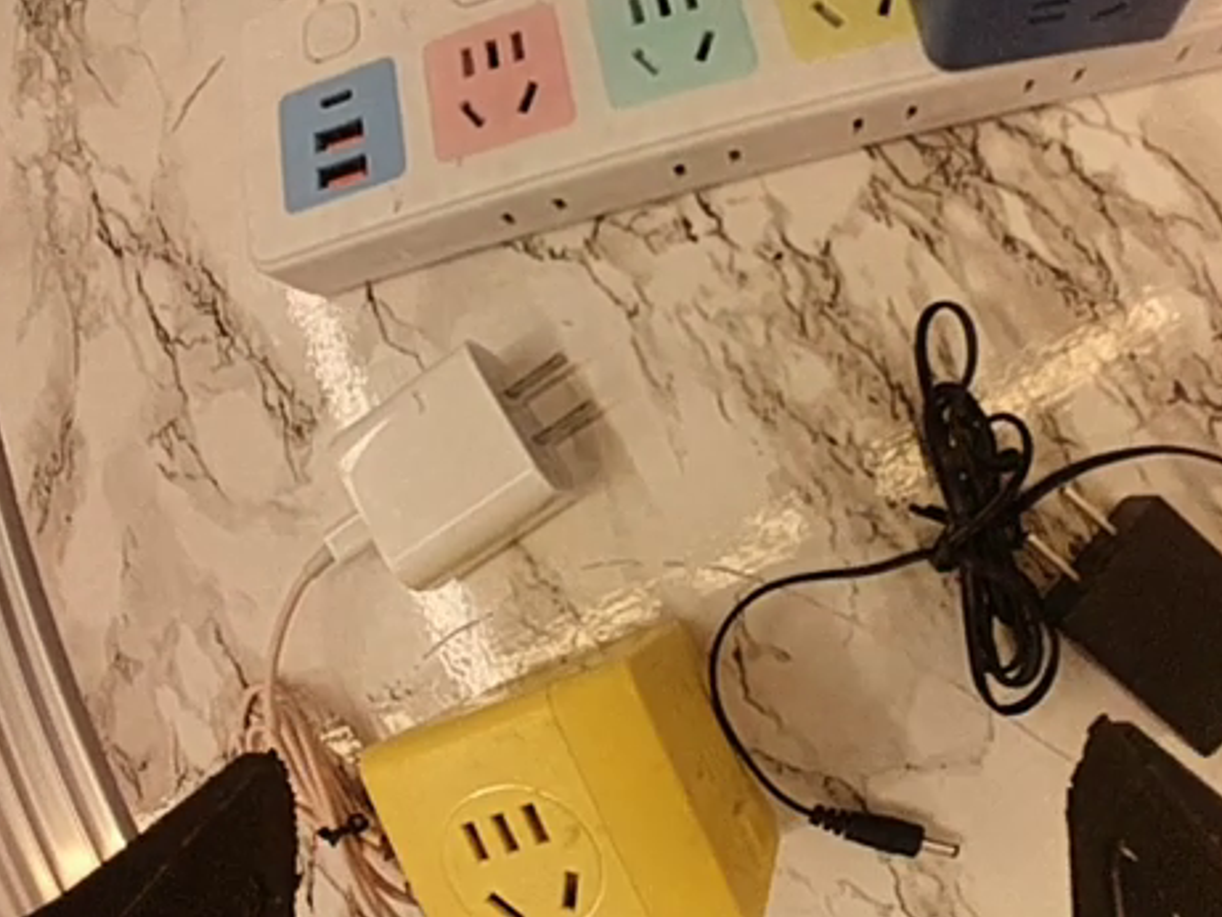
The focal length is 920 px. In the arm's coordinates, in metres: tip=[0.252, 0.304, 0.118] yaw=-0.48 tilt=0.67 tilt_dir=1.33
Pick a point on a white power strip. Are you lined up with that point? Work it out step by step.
White power strip: pixel (632, 144)
Going straight down, the gripper lands at: (756, 667)
Gap right in the image: about -0.022 m
Gap up in the image: about 0.113 m
Image right, in the arm's axes = (cos(yaw), sin(yaw)) = (cos(-0.48), sin(-0.48)) = (0.887, -0.462)
Image up, in the arm's axes = (-sin(yaw), cos(yaw)) = (0.462, 0.887)
Move = gap right * image right + gap up * image up = -0.022 * (0.887, -0.462) + 0.113 * (0.462, 0.887) = (0.033, 0.110) m
Goal = tip + move = (0.252, 0.304) + (0.033, 0.110) = (0.285, 0.414) m
Length of the move = sqrt(0.033^2 + 0.110^2) = 0.115 m
Lined up (within 0.02 m)? 0.115 >= 0.02, so no
